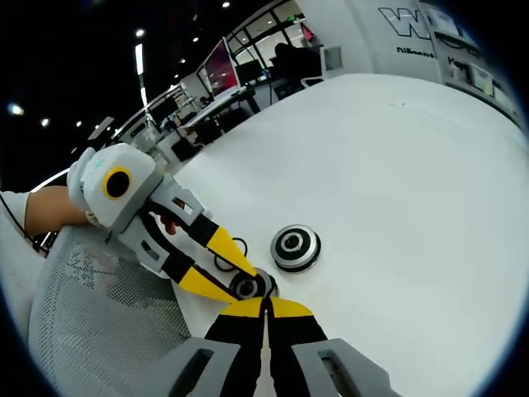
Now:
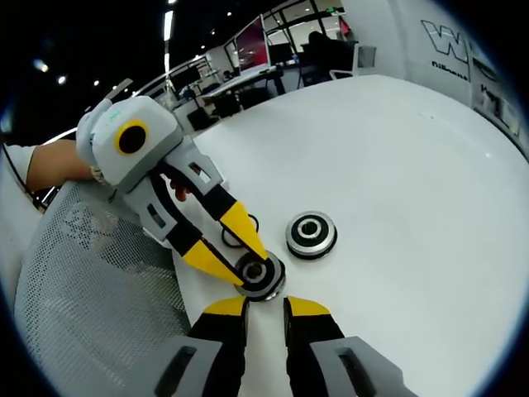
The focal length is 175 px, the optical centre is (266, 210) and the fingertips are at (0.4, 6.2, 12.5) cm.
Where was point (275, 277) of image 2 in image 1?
[267, 291]
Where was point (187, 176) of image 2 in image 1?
[172, 211]
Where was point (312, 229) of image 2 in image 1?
[294, 242]
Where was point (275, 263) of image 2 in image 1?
[265, 278]
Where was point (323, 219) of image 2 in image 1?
[304, 231]
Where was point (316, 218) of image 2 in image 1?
[298, 231]
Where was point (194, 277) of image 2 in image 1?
[193, 301]
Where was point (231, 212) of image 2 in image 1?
[216, 237]
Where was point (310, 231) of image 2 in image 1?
[293, 245]
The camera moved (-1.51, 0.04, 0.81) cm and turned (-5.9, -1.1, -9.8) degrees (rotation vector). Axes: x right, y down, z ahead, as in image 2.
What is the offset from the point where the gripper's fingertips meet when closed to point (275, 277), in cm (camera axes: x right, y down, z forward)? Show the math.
Match in image 1: (267, 291)
Lens distortion: too large to triangulate
Estimated depth ≈ 12.8 cm
Right of the camera ≈ 0.7 cm
Down from the camera ≈ 5.2 cm
From the fingertips = (right, down, depth) − fingertips = (0.7, 5.2, 12.8) − (0.4, 6.2, 12.5) = (0.3, -1.0, 0.3) cm
Between the fingers? yes
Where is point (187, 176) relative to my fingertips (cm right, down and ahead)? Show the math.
Match in image 1: (172, 211)
Lens distortion: too large to triangulate
Estimated depth ≈ 13.3 cm
Right of the camera ≈ -6.6 cm
Down from the camera ≈ -2.8 cm
From the fingertips = (right, down, depth) − fingertips = (-6.6, -2.8, 13.3) − (0.4, 6.2, 12.5) = (-7.0, -9.0, 0.8) cm
Between the fingers? no
